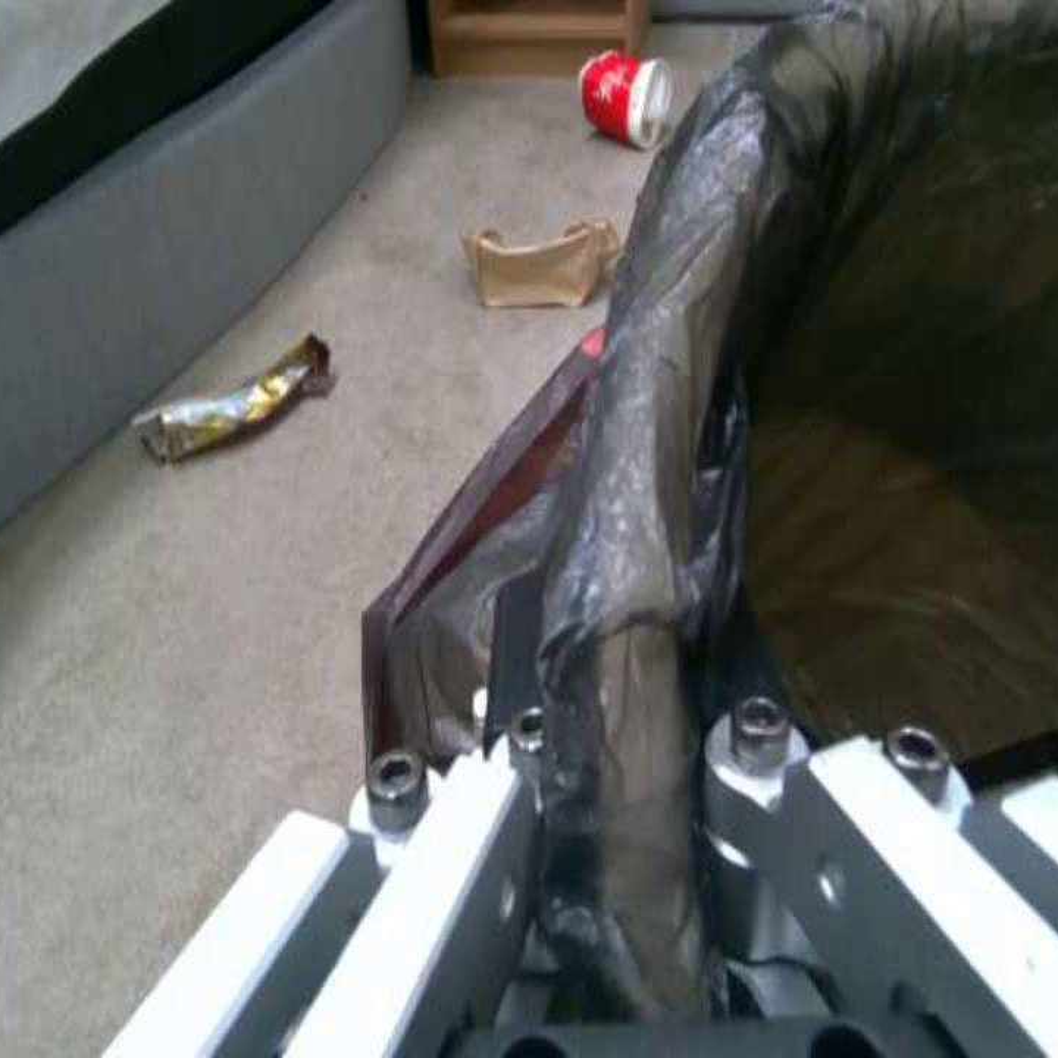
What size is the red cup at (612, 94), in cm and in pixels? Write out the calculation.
Actual size ~ 13.9 cm
Opposite edges: (579, 87), (668, 108)
Size in pixels = sqrt((668 - 579)**2 + (108 - 87)**2) = 91 px
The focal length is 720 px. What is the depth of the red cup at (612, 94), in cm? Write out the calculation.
Distance from the camera = focal length * actual size / size in pixels = 720 * 13.9 / 91 = 110.0 cm
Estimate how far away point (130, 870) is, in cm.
46.2
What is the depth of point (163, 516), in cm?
65.7
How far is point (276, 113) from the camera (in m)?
0.856
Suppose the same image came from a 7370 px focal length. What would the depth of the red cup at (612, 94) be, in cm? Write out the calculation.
Distance from the camera = focal length * actual size / size in pixels = 7370 * 13.9 / 91 = 1125.7 cm
